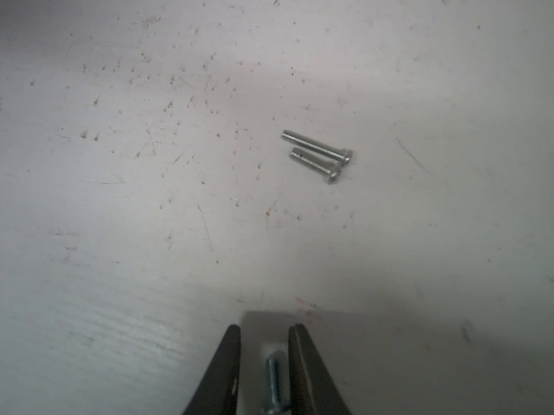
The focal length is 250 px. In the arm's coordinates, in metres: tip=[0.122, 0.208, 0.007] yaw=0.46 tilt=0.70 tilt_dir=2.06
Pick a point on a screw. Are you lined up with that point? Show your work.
Screw: pixel (339, 154)
Going straight down, the gripper lands at: (264, 334)
Gap right in the picture ≈ 0.032 m
Gap up in the picture ≈ 0.070 m
Picture right, in the arm's axes = (cos(yaw), sin(yaw)) = (cos(0.46), sin(0.46)) = (0.896, 0.444)
Picture up, in the arm's axes = (-sin(yaw), cos(yaw)) = (-0.444, 0.896)
Move = gap right × picture right + gap up × picture up = 0.032 × (0.896, 0.444) + 0.070 × (-0.444, 0.896) = (-0.002, 0.077) m
New position = tip + move = (0.122, 0.208) + (-0.002, 0.077) = (0.120, 0.285) m
Distance to move = √((-0.002)² + 0.077²) = 0.077 m
Lined up (within 0.02 m)? 0.077 ≥ 0.02, so no
